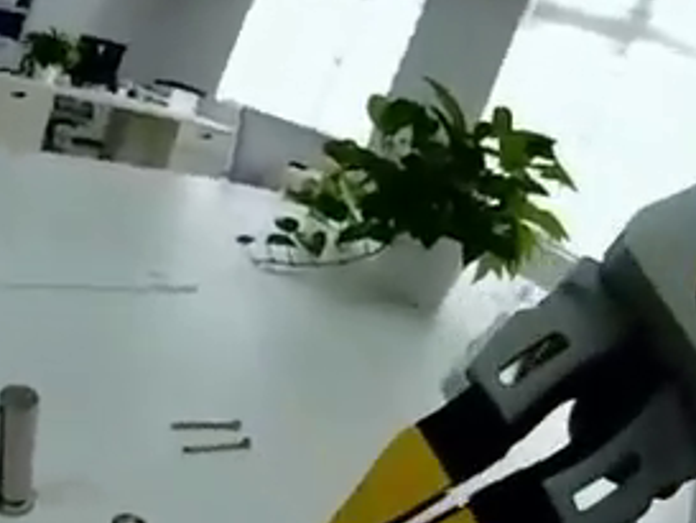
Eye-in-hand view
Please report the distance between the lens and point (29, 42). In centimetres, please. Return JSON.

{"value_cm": 283.0}

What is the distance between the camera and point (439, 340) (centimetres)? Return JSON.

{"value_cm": 77.9}

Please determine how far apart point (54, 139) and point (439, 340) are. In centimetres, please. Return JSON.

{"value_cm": 403.2}

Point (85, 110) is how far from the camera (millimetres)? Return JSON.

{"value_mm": 3883}

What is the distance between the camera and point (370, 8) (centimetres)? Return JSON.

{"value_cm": 347.6}

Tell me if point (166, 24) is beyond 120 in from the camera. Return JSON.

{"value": true}

